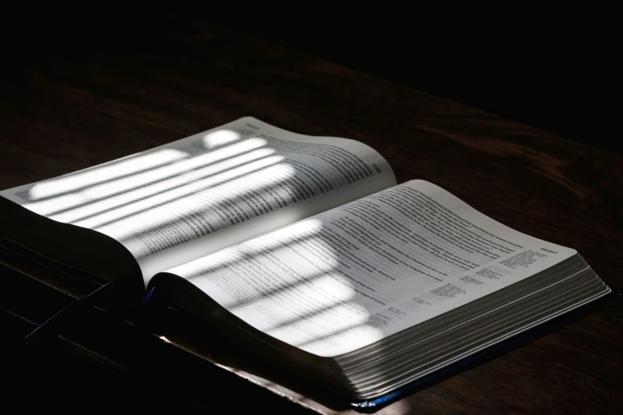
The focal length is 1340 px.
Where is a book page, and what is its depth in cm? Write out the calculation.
Pixel: (369, 269)
Endpoints: (172, 273), (573, 250)
Size in the image = √((573 - 172)² + (273 - 250)²) = 402 px
Physical size ≈ 23.0 cm
Depth = focal length · physical size / size in the image = 1340 · 23.0 / 402 = 76.7 cm
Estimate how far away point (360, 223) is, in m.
0.804
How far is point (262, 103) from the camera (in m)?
1.002
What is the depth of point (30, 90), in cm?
101.5
